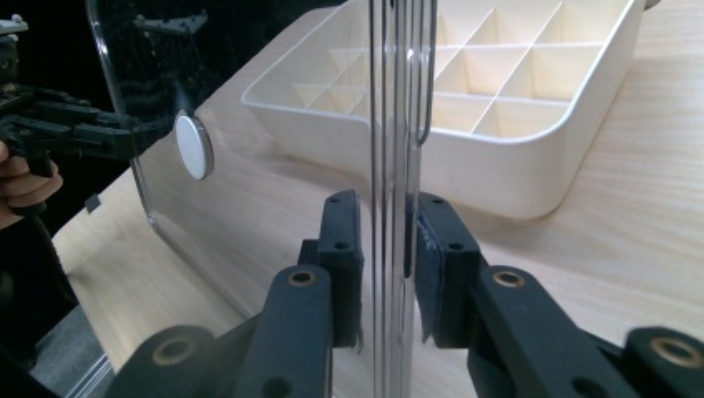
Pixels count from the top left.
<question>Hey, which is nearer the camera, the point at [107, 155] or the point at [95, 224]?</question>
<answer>Pretty sure it's the point at [107, 155].</answer>
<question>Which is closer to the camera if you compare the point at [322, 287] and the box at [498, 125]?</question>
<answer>Should be the point at [322, 287].</answer>
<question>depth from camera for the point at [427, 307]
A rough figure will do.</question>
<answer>The depth is 83 mm.</answer>
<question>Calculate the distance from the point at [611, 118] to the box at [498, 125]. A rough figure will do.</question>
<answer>Best guess: 83 mm.</answer>
